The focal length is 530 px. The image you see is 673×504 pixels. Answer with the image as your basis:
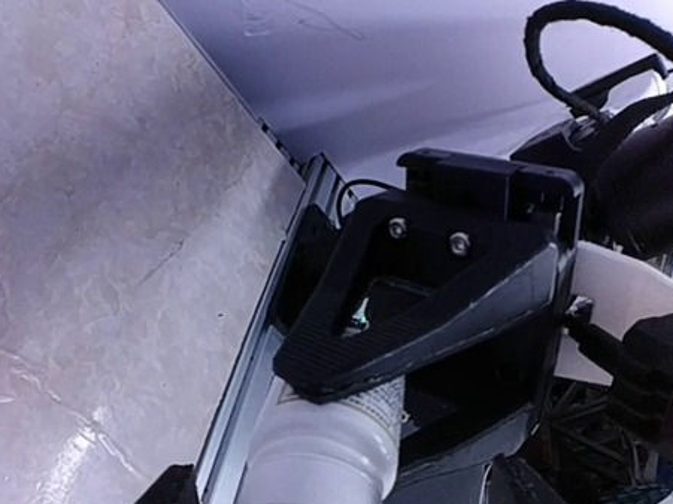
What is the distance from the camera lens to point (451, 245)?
0.472 ft

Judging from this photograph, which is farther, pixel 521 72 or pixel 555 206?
pixel 521 72

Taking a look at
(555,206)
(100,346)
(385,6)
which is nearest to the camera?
(555,206)

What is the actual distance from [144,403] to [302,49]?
486mm

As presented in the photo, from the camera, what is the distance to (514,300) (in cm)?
13.1

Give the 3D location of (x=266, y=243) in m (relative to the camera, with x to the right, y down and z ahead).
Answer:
(-0.073, -0.008, 0.549)

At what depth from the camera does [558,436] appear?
339.3cm

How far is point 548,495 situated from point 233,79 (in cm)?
69.4

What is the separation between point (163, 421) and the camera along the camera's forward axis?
355 mm

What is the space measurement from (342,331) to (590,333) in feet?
0.276

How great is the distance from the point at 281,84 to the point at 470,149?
10.77 inches

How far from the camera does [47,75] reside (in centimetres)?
37.5

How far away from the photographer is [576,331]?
0.524ft

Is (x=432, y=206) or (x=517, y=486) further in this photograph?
(x=432, y=206)

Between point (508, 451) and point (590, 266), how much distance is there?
2.60 inches

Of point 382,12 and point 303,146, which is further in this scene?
point 303,146

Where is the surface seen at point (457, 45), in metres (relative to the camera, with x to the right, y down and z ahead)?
(0.152, -0.258, 0.614)

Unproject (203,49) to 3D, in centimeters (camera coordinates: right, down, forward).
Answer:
(-16.4, -24.8, 60.3)

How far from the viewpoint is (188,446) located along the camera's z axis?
363mm

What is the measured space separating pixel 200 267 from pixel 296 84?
0.336m

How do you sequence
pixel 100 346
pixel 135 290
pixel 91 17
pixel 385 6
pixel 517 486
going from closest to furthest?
pixel 517 486 → pixel 100 346 → pixel 135 290 → pixel 91 17 → pixel 385 6

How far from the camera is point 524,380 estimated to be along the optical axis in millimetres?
158

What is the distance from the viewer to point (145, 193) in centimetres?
42.9
